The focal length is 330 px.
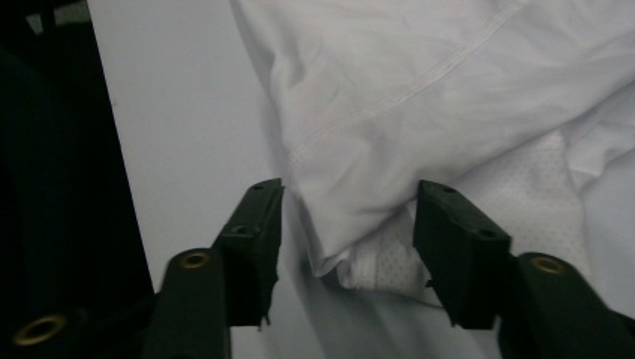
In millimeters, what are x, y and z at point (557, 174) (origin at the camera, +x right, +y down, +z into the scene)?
(82, -2, 109)

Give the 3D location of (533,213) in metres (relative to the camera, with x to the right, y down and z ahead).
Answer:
(0.069, 0.011, 0.103)

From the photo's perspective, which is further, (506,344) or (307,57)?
(307,57)

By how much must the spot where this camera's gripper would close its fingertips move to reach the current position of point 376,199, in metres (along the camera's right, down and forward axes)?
(0.010, 0.000, -0.011)

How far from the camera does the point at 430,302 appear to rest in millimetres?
105

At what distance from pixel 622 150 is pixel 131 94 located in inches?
8.38

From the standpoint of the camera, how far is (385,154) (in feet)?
0.368

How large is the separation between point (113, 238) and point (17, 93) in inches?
4.43

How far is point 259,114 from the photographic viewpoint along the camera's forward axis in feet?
0.485

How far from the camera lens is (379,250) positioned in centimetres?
9.8

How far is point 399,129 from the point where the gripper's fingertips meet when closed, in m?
0.033

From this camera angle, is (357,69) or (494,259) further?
(357,69)

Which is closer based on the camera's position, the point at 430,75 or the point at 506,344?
the point at 506,344

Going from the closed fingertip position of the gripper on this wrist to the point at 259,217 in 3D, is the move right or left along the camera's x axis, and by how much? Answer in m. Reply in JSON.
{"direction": "left", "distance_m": 0.022}

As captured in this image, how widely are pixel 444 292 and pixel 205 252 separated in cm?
5.4

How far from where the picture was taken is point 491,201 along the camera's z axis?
3.96 inches

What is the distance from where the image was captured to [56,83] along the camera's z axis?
0.197 metres

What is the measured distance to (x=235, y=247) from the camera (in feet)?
0.218

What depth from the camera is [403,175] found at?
0.348 ft

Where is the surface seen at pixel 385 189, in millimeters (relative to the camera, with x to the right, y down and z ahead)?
(22, 3, 103)

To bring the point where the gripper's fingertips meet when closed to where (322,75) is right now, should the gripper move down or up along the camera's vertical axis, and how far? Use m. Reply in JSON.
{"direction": "up", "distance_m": 0.053}

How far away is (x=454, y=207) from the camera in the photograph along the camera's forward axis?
0.077 m

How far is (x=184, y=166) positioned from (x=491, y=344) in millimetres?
129

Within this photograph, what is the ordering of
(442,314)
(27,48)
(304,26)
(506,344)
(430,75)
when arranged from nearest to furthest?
(506,344) < (442,314) < (430,75) < (304,26) < (27,48)

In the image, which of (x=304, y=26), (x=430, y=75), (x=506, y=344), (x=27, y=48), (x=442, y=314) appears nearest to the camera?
(x=506, y=344)

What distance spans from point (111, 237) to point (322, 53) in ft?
0.419

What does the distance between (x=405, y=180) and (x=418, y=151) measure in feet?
0.041
